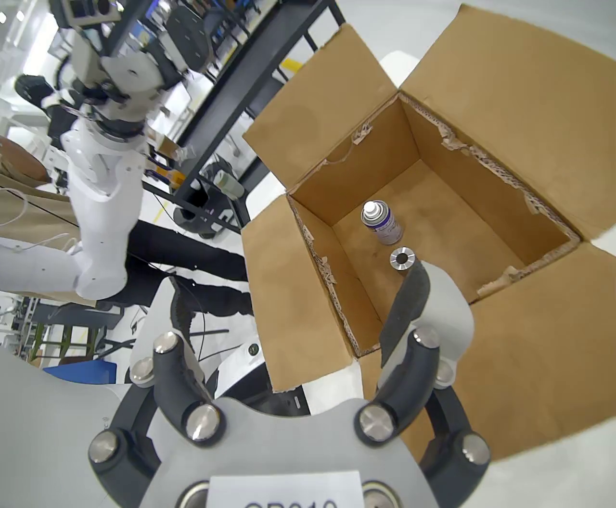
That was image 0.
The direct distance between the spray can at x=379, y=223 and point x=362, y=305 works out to 13 cm.
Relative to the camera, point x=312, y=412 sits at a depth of 43 cm.
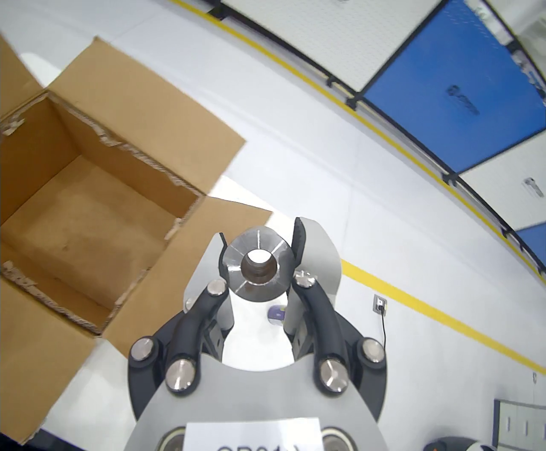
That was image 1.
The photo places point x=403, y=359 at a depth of 129 cm.
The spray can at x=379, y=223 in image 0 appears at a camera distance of 36 cm.
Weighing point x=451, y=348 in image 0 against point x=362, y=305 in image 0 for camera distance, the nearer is point x=451, y=348 in image 0.
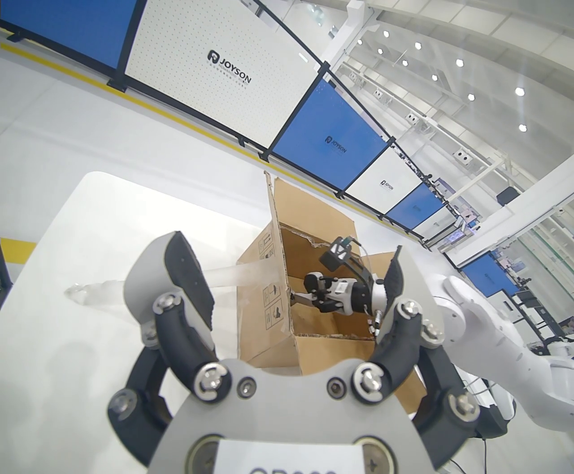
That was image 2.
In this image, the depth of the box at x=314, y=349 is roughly 30 cm.
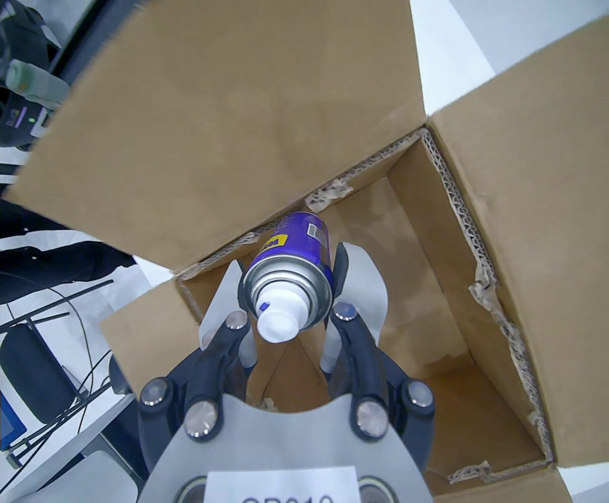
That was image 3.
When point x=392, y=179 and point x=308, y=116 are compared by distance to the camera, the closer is point x=308, y=116.
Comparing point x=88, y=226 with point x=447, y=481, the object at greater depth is point x=447, y=481.
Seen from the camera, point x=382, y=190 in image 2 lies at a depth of 358 cm.
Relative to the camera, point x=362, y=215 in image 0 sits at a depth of 38 cm.
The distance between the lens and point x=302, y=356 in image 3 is 35 cm.
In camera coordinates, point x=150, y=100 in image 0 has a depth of 25 cm.
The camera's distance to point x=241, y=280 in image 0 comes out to 125 cm.
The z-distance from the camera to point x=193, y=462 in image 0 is 5 cm.
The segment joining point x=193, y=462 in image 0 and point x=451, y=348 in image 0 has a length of 8 cm.
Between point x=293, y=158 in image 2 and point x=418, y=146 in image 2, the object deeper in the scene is point x=418, y=146 in image 2.
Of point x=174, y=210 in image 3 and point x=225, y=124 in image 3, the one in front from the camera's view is point x=225, y=124 in image 3.
